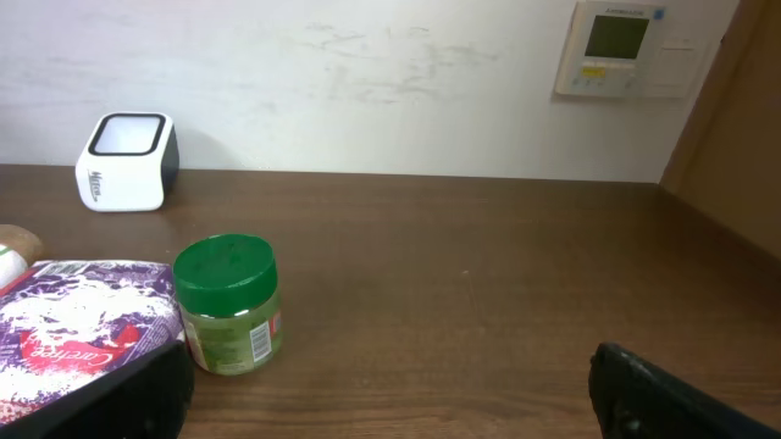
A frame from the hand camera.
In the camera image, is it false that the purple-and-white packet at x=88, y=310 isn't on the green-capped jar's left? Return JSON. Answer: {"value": "yes"}
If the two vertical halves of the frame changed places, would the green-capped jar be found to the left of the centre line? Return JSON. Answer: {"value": "no"}
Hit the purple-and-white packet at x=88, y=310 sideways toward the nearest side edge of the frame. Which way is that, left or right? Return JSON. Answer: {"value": "left"}
